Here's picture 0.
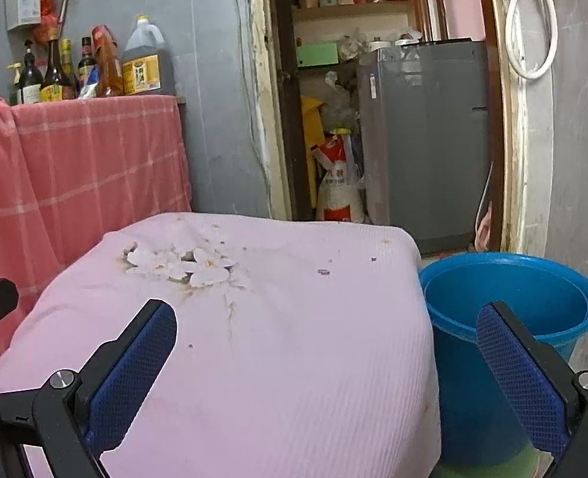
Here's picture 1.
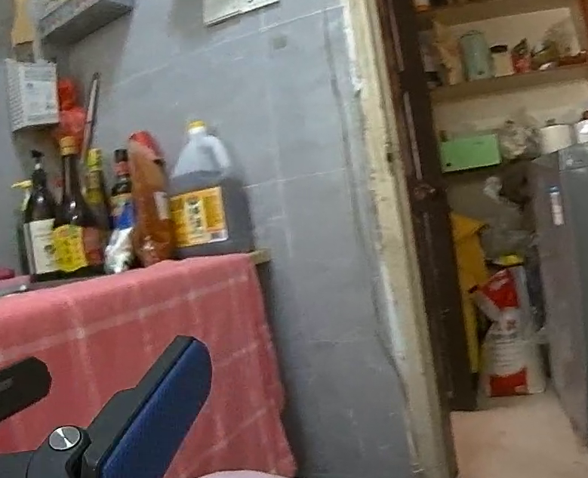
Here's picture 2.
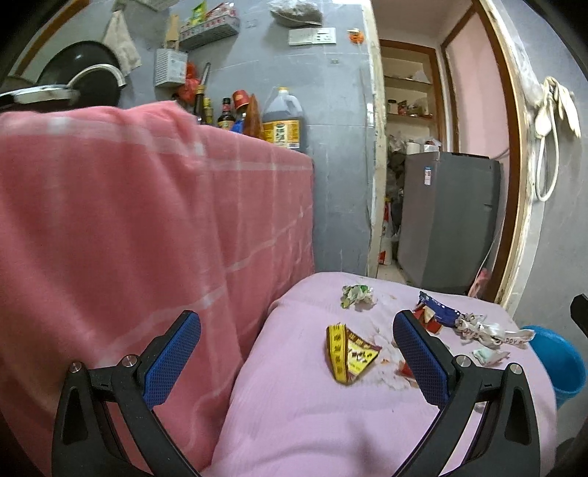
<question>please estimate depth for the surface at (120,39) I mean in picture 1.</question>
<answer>972 millimetres</answer>
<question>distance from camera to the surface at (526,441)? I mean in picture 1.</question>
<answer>1171 millimetres</answer>
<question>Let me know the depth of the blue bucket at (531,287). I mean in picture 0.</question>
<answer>490 millimetres</answer>
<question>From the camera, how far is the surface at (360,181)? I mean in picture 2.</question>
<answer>699 millimetres</answer>
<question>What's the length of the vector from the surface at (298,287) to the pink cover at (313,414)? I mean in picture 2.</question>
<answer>227 millimetres</answer>
